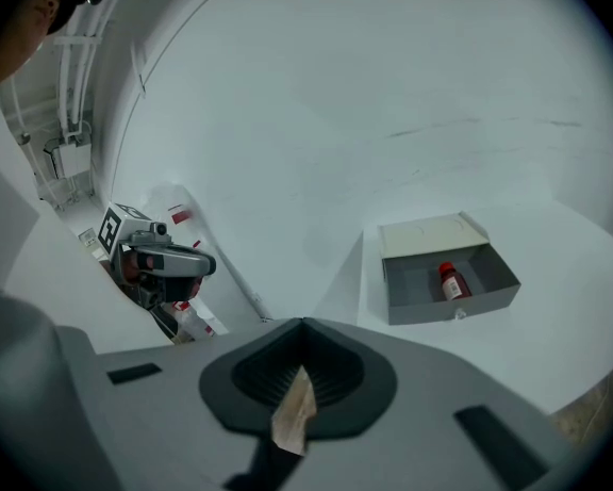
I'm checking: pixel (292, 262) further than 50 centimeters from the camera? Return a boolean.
true
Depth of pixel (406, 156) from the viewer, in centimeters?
Measured from the camera, pixel (406, 156) is 41.3 centimeters away.
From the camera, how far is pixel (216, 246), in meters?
From the lens, pixel (216, 246) is about 0.933 meters away.
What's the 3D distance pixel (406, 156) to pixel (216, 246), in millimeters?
Pixel (216, 246) lies at a distance from pixel (406, 156) of about 1056 millimeters.
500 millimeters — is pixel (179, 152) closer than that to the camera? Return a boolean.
false
